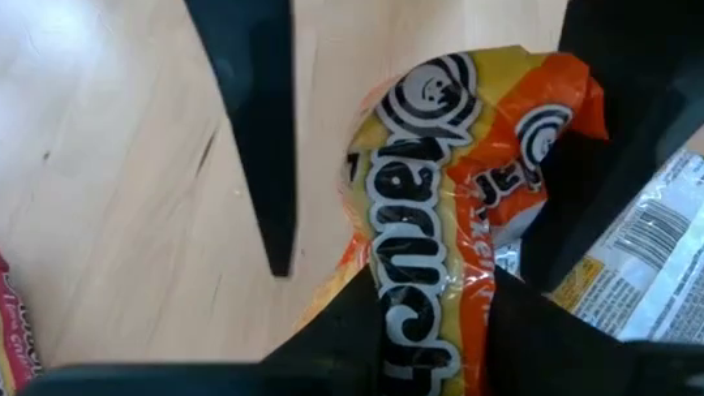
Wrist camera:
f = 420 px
Query: The spot at (137, 358) — depth in centimeters?
Result: 18.8 cm
Query: From this vantage point, how far off is the spot at (31, 198) in centimeters?
Result: 22.8 cm
Query: please estimate depth for the spot at (55, 332)
(Unit: centimeters)
Result: 19.4 cm
